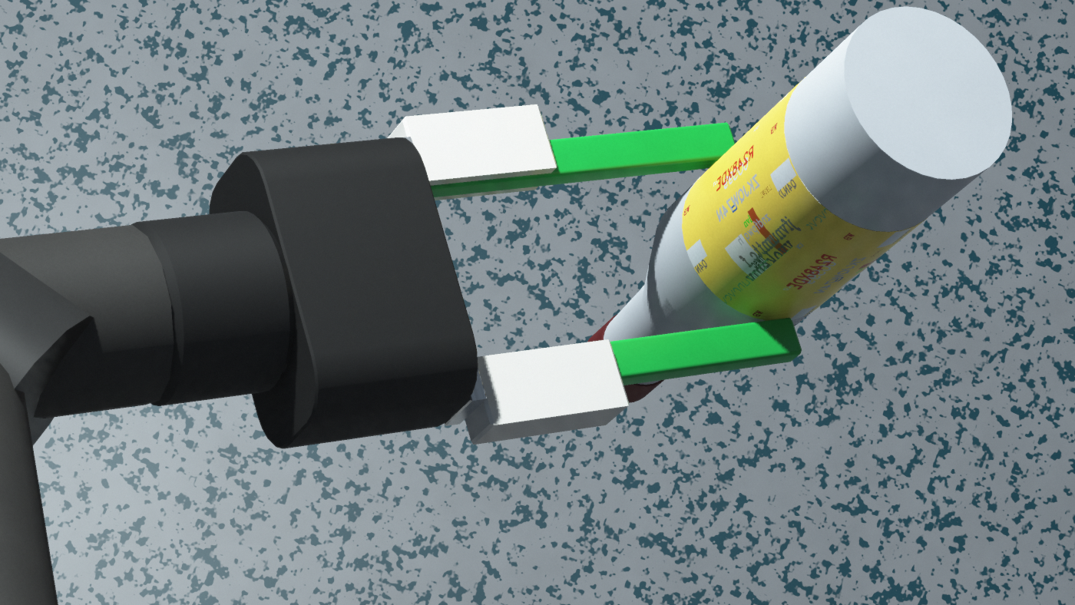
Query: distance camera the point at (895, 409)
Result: ~2.44 m.
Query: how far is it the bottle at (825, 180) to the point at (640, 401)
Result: ~1.42 m.
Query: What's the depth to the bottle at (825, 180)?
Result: ~1.01 m.
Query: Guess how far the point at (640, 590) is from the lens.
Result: ~2.38 m.
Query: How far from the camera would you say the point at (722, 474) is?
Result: ~2.41 m.
